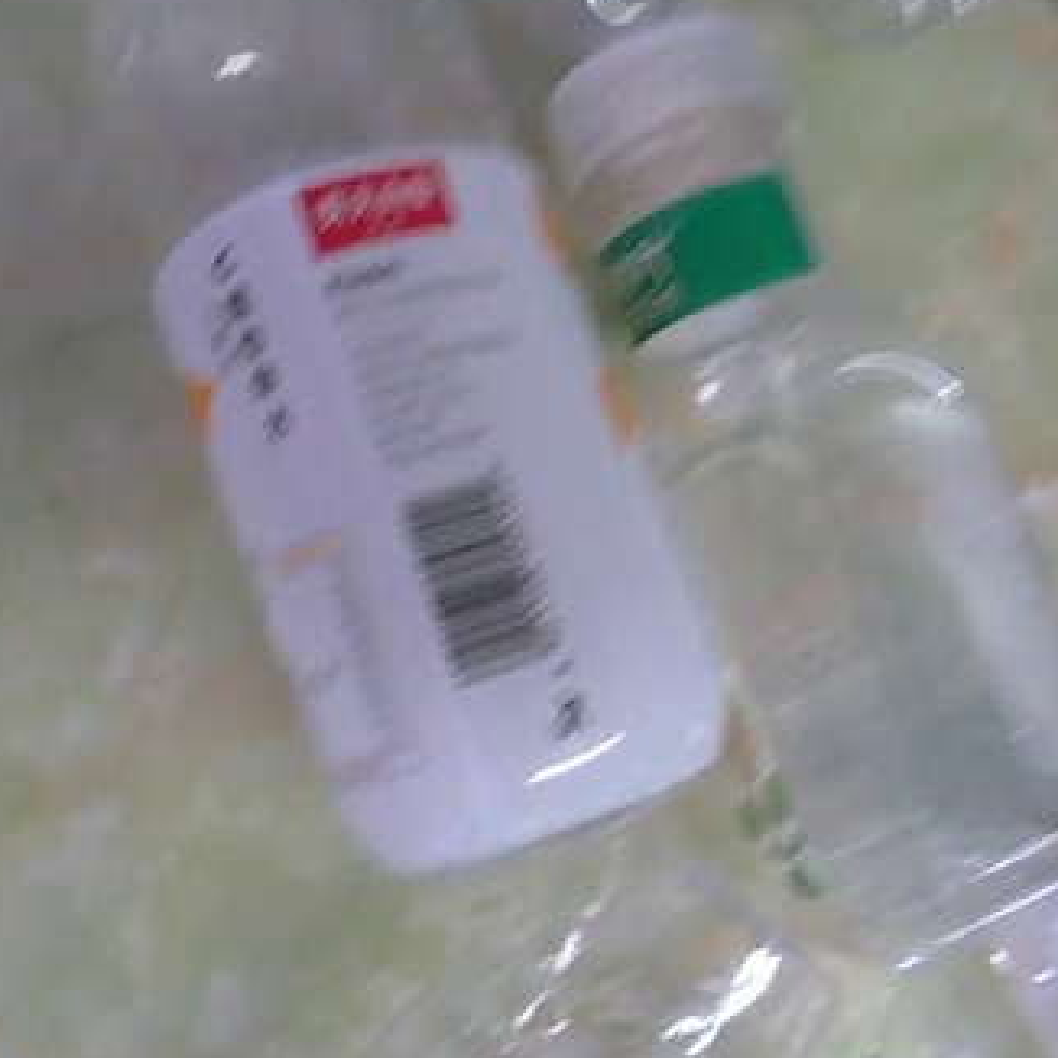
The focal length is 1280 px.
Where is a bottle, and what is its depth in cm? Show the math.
Location: (842, 501)
Edge pixels: (651, 29), (996, 915)
Span in the image = sqrt((996 - 651)**2 + (915 - 29)**2) = 951 px
Actual span ~ 15.9 cm
Distance = focal length * actual span / span in the image = 1280 * 15.9 / 951 = 21.4 cm
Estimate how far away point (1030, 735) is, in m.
0.210
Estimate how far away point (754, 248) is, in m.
0.214
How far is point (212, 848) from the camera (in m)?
0.230
